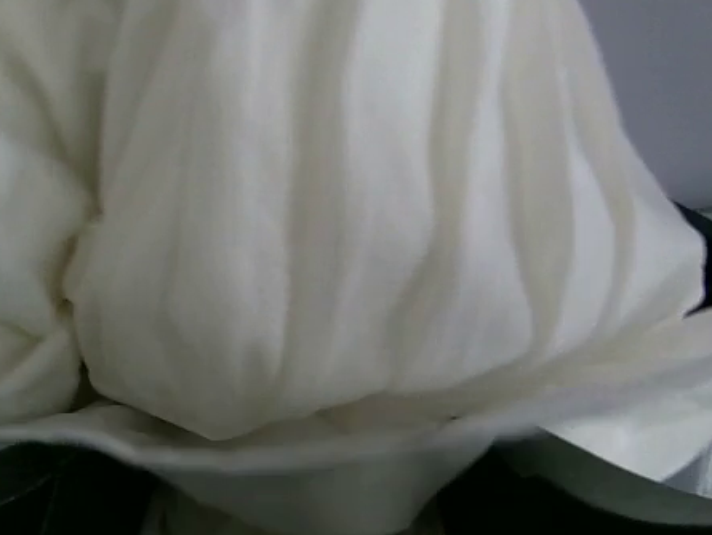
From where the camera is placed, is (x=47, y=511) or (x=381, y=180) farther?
(x=381, y=180)

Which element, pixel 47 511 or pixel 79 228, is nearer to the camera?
pixel 47 511

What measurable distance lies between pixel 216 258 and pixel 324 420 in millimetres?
30

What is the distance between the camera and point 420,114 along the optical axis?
0.100 meters

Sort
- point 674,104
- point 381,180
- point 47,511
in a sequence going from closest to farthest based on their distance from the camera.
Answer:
point 47,511 < point 381,180 < point 674,104

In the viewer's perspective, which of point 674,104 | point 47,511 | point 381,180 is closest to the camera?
point 47,511

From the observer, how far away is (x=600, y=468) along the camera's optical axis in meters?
0.087

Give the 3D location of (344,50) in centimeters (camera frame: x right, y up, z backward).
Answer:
(-0.2, 3.2, -9.3)

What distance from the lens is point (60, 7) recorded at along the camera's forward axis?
0.103m

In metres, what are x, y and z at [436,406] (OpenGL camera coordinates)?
(0.013, -0.023, -0.102)

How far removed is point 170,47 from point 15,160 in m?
0.031

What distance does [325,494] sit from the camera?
3.59 inches

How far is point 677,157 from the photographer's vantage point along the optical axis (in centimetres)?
57.2

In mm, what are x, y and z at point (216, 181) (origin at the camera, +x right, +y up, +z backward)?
(-20, 12, -88)

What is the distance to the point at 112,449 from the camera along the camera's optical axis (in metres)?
0.093

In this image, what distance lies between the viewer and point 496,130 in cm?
10.7

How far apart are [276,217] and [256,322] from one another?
0.016 m

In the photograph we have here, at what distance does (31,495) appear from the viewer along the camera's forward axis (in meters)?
0.070

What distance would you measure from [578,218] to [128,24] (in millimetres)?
79

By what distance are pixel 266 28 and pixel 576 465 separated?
77mm

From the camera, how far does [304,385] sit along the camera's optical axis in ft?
0.296

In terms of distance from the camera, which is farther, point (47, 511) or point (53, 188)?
point (53, 188)

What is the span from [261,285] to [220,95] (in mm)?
28
